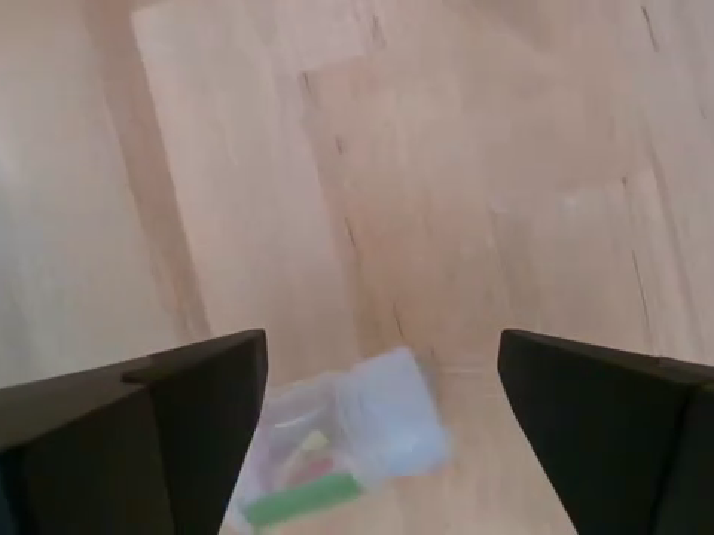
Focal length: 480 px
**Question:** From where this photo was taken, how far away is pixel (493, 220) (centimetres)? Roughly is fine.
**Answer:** 15 centimetres or so.

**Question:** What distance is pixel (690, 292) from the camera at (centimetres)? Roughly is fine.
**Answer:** 14 centimetres or so.

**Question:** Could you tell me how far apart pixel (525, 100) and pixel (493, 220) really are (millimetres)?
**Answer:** About 36 millimetres.

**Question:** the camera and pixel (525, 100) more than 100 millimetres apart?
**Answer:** Yep

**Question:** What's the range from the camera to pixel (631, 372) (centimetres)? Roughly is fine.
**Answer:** Somewhere near 7 centimetres.

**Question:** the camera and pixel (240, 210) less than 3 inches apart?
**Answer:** Nope

